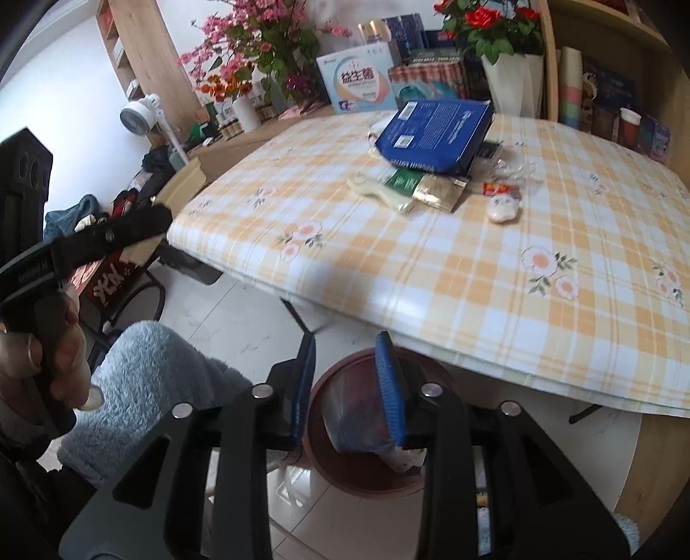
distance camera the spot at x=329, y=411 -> 42.3 cm
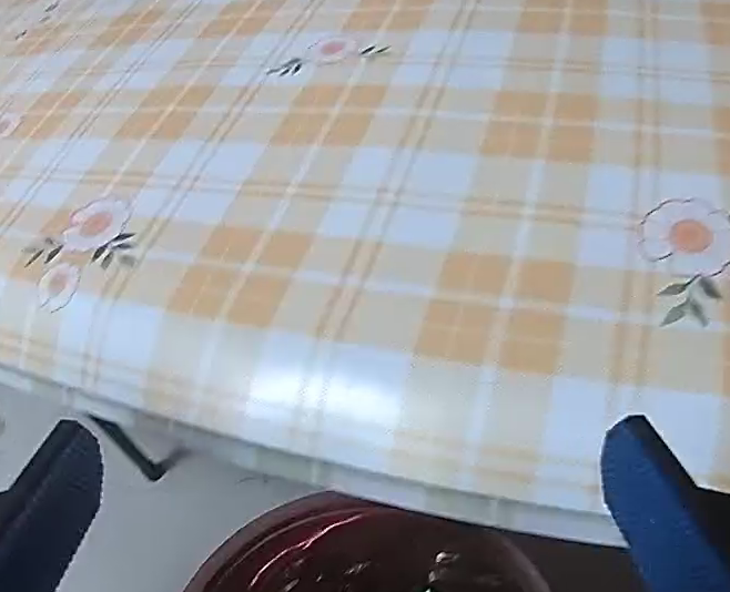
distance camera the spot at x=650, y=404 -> 20.3 cm
